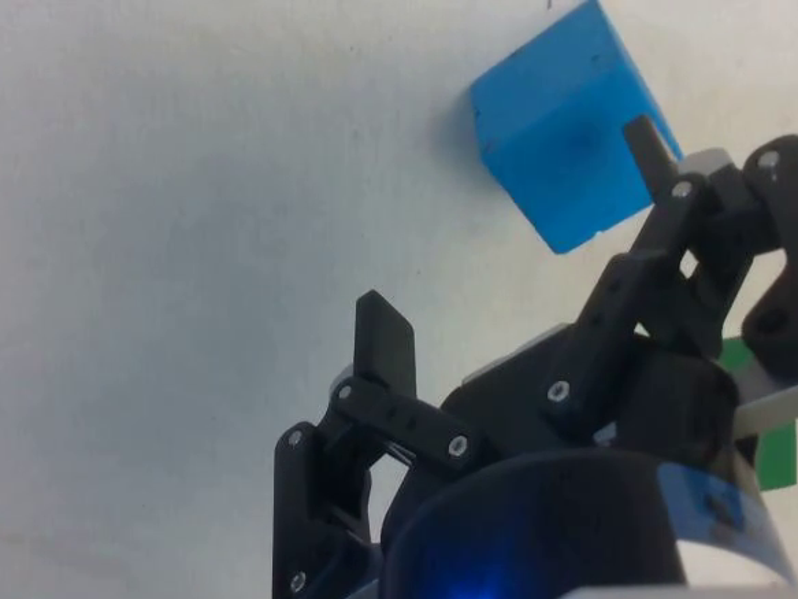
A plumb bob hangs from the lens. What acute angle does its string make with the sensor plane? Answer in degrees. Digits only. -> 51
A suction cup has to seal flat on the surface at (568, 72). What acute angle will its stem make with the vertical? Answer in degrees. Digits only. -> 89
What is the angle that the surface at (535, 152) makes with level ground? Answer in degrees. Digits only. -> 4
